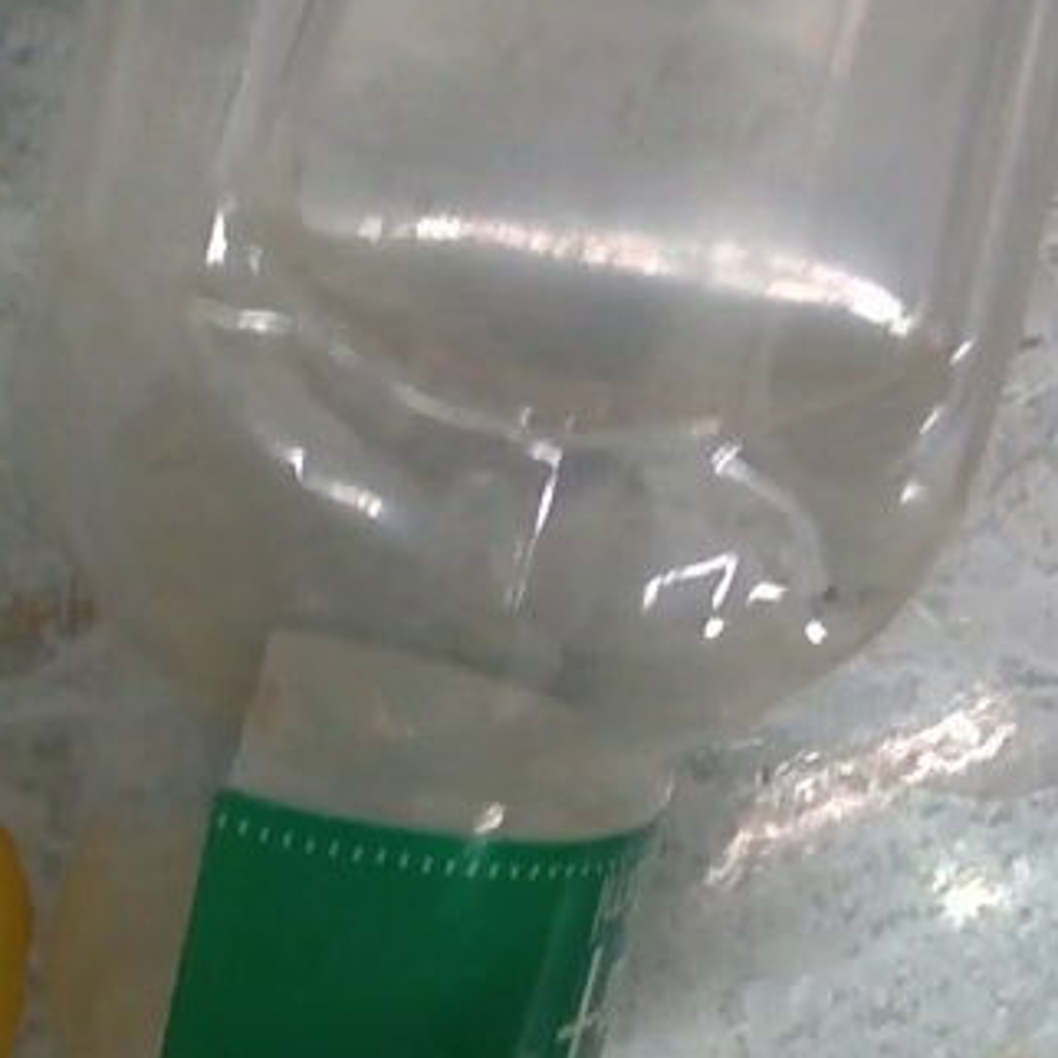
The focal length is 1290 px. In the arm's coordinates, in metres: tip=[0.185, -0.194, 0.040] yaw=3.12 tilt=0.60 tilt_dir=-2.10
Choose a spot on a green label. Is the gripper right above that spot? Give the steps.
Green label: pixel (382, 970)
Going straight down, the gripper lands at: (478, 808)
Offset right in the picture ≈ -0.013 m
Offset up in the picture ≈ -0.005 m
Picture right, in the arm's axes = (cos(yaw), sin(yaw)) = (cos(3.12), sin(3.12)) = (-1.000, 0.022)
Picture up, in the arm's axes = (-sin(yaw), cos(yaw)) = (-0.022, -1.000)
Move = offset right · picture right + offset up · picture up = -0.013 · (-1.000, 0.022) + (-0.005) · (-0.022, -1.000) = (0.013, 0.005) m
Target = tip + move = (0.185, -0.194) + (0.013, 0.005) = (0.198, -0.189) m
Distance to move = √(0.013² + 0.005²) = 0.014 m
Lined up (within 0.02 m)? 0.014 < 0.02, so yes
